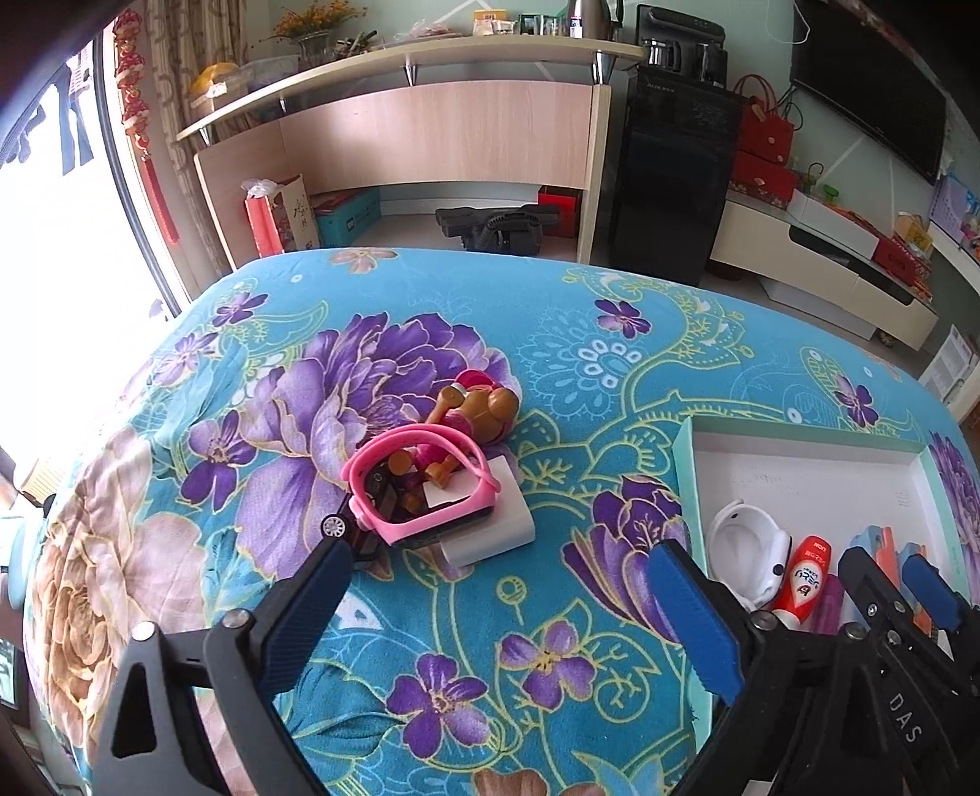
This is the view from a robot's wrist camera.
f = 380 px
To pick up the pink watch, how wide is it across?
I'd put it at 6.2 cm.
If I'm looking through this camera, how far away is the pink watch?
The camera is 14.6 cm from the pink watch.
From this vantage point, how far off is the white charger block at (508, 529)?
Maybe 16.0 cm.
